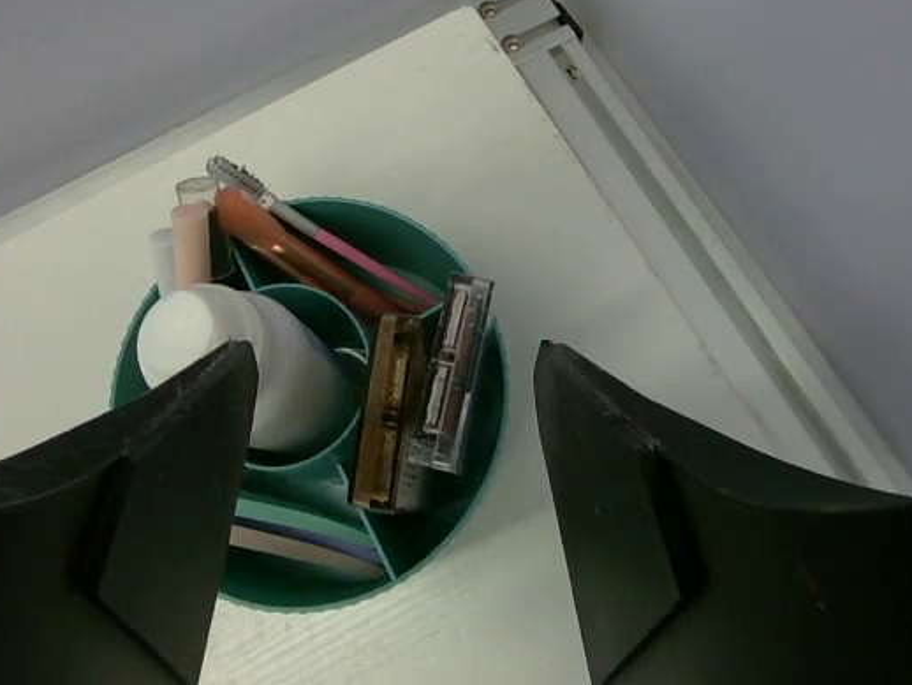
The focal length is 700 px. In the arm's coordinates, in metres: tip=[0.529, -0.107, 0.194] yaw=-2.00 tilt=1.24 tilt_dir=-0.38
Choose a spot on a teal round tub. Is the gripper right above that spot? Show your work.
Teal round tub: pixel (303, 599)
Going straight down, the gripper lands at: (418, 391)
Offset right in the image ~ -0.048 m
Offset up in the image ~ -0.056 m
Image right, in the arm's axes = (cos(yaw), sin(yaw)) = (cos(-2.00), sin(-2.00)) = (-0.416, -0.909)
Image up, in the arm's axes = (-sin(yaw), cos(yaw)) = (0.909, -0.416)
Move = offset right * image right + offset up * image up = -0.048 * (-0.416, -0.909) + (-0.056) * (0.909, -0.416) = (-0.031, 0.067) m
Target = tip + move = (0.529, -0.107) + (-0.031, 0.067) = (0.498, -0.040) m
Length of the move = sqrt((-0.031)**2 + 0.067**2) = 0.074 m
Lined up (within 0.02 m)? 0.074 >= 0.02, so no
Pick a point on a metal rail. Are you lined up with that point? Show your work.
Metal rail: pixel (657, 143)
Going straight down, the gripper lands at: (418, 391)
Offset right in the image ~ 0.113 m
Offset up in the image ~ 0.165 m
Image right, in the arm's axes = (cos(yaw), sin(yaw)) = (cos(-2.00), sin(-2.00)) = (-0.416, -0.909)
Image up, in the arm's axes = (-sin(yaw), cos(yaw)) = (0.909, -0.416)
Move = offset right * image right + offset up * image up = 0.113 * (-0.416, -0.909) + 0.165 * (0.909, -0.416) = (0.103, -0.171) m
Target = tip + move = (0.529, -0.107) + (0.103, -0.171) = (0.632, -0.278) m
Length of the move = sqrt(0.103**2 + (-0.171)**2) = 0.200 m
Lined up (within 0.02 m)? 0.200 >= 0.02, so no
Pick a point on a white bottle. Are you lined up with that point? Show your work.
White bottle: pixel (296, 383)
Going straight down, the gripper lands at: (418, 391)
Offset right in the image ~ -0.033 m
Offset up in the image ~ 0.003 m
Image right, in the arm's axes = (cos(yaw), sin(yaw)) = (cos(-2.00), sin(-2.00)) = (-0.416, -0.909)
Image up, in the arm's axes = (-sin(yaw), cos(yaw)) = (0.909, -0.416)
Move = offset right * image right + offset up * image up = -0.033 * (-0.416, -0.909) + 0.003 * (0.909, -0.416) = (0.016, 0.029) m
Target = tip + move = (0.529, -0.107) + (0.016, 0.029) = (0.545, -0.078) m
Length of the move = sqrt(0.016**2 + 0.029**2) = 0.033 m
Lined up (within 0.02 m)? 0.033 >= 0.02, so no
